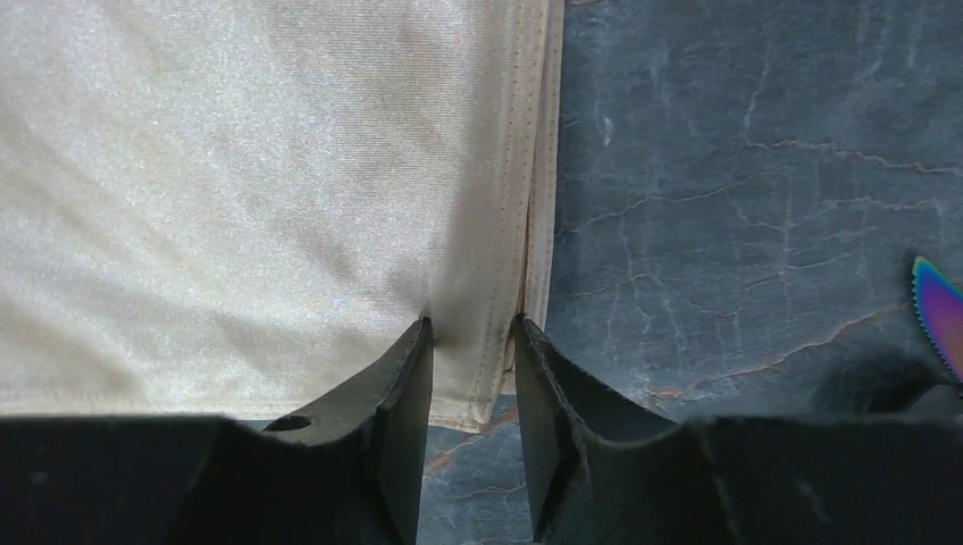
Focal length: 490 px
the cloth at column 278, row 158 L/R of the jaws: left
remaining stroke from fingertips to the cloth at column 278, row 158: 2 centimeters
